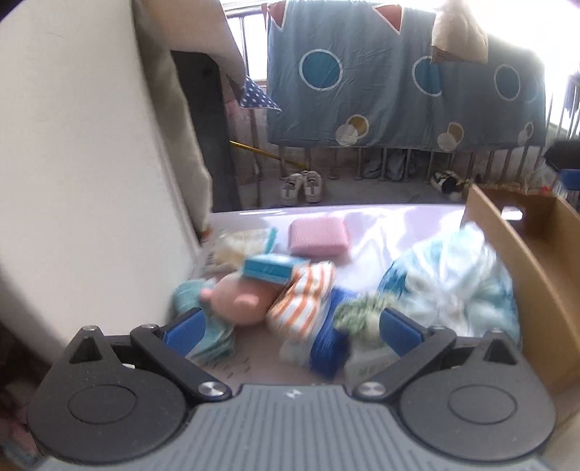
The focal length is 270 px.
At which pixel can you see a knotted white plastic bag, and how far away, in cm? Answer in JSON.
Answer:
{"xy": [457, 290], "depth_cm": 27.7}

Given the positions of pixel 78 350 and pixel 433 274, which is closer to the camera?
pixel 78 350

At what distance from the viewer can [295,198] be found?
4.485ft

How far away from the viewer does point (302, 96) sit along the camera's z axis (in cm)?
123.1

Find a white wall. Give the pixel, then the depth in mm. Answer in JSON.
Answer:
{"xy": [91, 181], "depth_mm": 230}

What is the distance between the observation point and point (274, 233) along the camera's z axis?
495 millimetres

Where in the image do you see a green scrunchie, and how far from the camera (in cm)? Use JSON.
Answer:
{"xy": [359, 312], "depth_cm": 30.3}

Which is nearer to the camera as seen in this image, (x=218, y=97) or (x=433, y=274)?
(x=433, y=274)

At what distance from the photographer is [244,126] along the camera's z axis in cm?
144.7

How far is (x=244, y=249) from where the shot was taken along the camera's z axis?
46.2 cm

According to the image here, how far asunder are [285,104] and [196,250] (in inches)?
41.56

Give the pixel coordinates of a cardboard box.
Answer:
(537, 261)

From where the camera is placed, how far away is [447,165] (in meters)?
1.41

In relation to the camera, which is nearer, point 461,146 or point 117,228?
point 117,228

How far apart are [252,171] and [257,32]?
0.82 metres

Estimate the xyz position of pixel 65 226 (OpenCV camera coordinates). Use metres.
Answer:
(-0.222, -0.017, 0.195)

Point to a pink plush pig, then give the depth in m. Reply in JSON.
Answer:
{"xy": [239, 301], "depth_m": 0.335}

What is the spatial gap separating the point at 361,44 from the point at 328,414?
1.45 m

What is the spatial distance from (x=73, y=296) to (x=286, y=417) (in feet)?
0.88

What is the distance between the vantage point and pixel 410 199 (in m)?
1.36

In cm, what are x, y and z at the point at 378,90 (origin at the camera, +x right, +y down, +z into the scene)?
(43.9, -78.4, 116.5)

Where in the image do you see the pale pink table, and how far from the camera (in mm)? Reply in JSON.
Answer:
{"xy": [381, 225], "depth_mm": 535}

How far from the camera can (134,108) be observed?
0.954 ft
